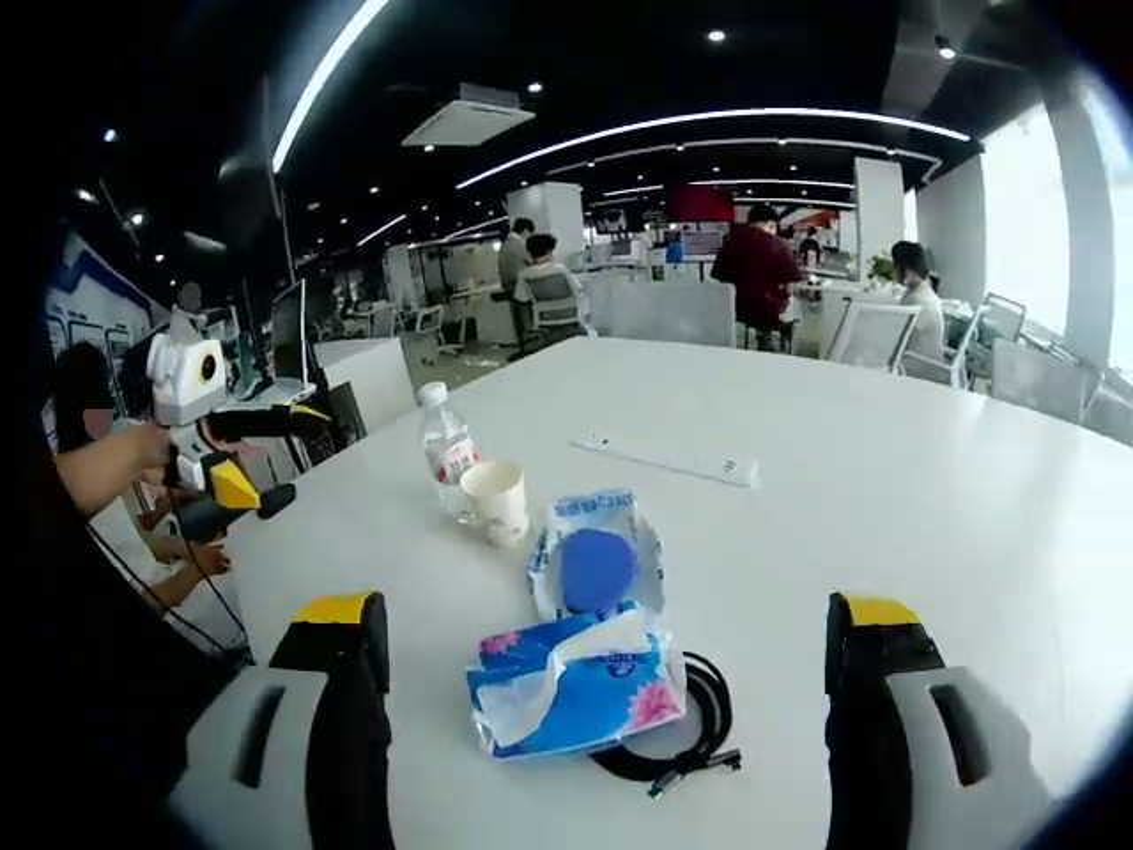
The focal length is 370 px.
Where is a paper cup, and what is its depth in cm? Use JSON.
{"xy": [501, 509], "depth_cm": 37.3}
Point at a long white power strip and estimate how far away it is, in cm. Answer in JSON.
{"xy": [730, 470], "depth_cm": 49.9}
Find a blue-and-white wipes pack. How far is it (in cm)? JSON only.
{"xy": [576, 682], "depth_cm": 20.9}
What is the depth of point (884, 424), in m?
0.560
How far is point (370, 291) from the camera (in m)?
4.730
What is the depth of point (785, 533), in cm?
37.7
